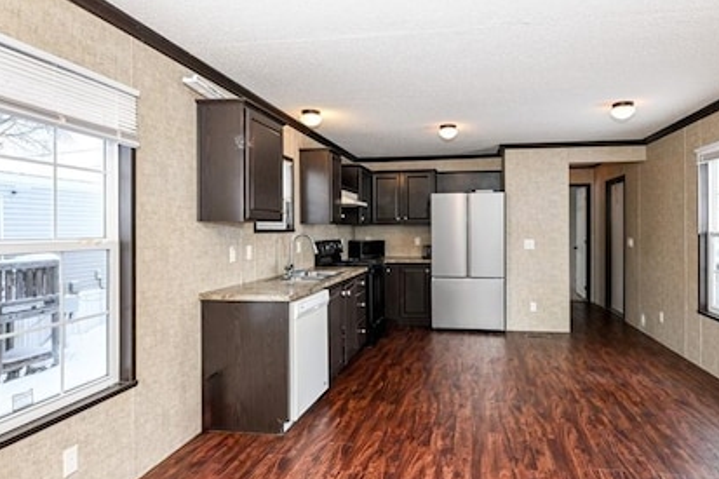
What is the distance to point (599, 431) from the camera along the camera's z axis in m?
3.02

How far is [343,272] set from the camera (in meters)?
4.82

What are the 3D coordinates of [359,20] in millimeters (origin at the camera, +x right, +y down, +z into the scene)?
(11, -1178, 2538)

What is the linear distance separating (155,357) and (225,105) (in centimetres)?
166

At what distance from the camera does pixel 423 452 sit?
286 cm

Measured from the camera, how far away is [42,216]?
7.37 feet

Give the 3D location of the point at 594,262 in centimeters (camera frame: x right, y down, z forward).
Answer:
(415, 40, 797)

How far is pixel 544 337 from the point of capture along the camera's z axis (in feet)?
18.6

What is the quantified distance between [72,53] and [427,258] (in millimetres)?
5318

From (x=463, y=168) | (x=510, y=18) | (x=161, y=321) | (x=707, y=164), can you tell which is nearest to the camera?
(x=510, y=18)

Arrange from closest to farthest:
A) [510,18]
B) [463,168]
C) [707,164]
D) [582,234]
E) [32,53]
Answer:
[32,53] → [510,18] → [707,164] → [463,168] → [582,234]

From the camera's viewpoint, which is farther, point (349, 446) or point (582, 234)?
point (582, 234)

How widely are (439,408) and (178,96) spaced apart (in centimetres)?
280

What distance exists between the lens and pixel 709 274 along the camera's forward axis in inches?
163

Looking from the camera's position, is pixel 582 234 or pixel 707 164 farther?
pixel 582 234

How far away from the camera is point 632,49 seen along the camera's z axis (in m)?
2.77

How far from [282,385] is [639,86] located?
136 inches

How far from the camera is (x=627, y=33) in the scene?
8.37ft

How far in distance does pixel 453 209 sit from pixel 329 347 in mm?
2882

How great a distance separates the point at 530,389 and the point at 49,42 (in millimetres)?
3858

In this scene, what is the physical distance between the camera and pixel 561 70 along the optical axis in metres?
3.20

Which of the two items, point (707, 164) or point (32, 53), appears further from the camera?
point (707, 164)

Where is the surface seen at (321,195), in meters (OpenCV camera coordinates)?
(-0.38, -0.46, 5.06)
